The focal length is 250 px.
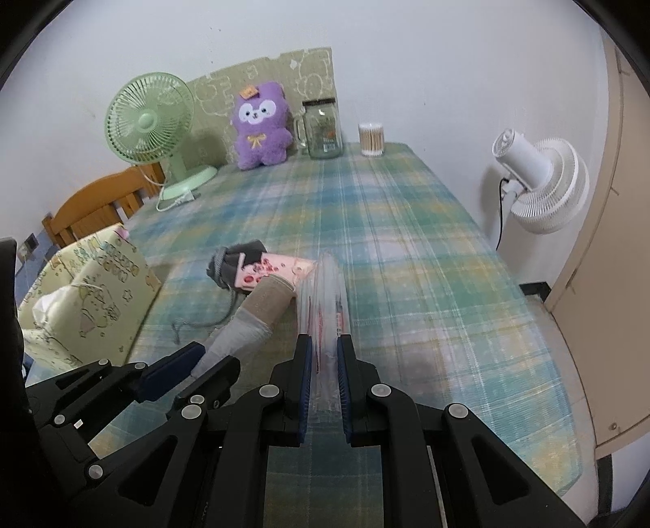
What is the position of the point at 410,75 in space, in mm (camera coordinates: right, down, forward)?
(217, -506, 437)

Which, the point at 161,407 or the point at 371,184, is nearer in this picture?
the point at 161,407

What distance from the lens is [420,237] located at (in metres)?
0.266

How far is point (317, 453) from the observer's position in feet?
0.423

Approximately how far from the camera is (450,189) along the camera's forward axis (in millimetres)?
651

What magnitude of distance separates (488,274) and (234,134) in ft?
2.176

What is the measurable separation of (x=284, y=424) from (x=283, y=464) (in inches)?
3.65

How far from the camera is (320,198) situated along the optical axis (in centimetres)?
36.3

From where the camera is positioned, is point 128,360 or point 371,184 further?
point 371,184

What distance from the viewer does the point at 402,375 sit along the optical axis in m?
0.160

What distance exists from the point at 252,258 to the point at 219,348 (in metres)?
0.101

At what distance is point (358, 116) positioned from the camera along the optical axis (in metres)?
0.532

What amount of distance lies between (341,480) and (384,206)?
31.1 centimetres

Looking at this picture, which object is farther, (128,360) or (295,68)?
(295,68)

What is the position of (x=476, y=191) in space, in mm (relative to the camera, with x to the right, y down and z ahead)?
(484, -275, 645)

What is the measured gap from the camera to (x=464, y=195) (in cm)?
66.0

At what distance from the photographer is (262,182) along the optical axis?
0.452m

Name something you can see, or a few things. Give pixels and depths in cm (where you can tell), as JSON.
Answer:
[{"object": "clear zip bag", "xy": [325, 293]}, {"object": "plaid counter", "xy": [406, 244], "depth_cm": 26.0}]
